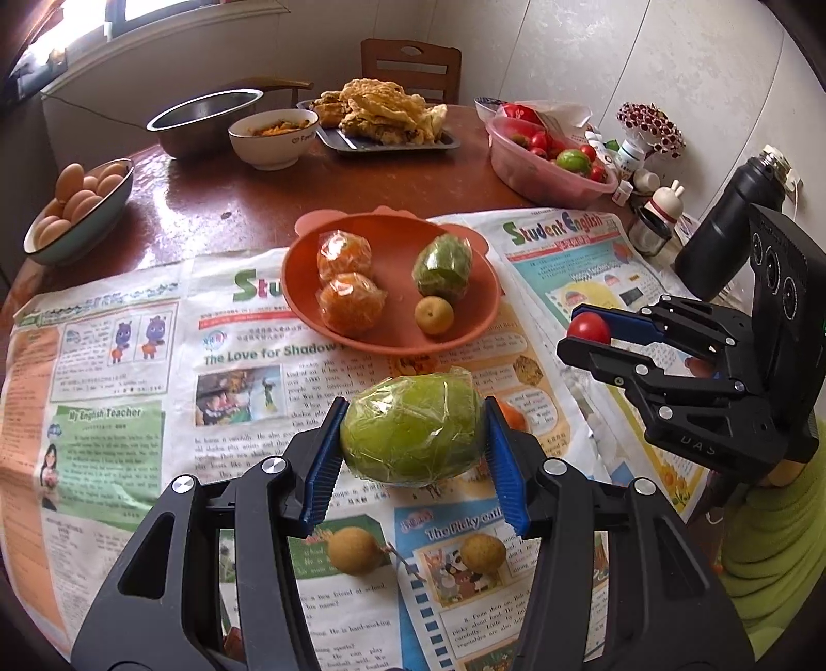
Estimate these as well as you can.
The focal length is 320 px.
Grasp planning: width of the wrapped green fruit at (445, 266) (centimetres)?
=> 4 cm
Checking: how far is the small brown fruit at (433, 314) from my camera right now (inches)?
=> 8 in
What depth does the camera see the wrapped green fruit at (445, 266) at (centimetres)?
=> 21 cm
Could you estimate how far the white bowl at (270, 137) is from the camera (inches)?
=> 11 in
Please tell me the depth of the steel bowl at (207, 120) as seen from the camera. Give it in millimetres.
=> 274 mm
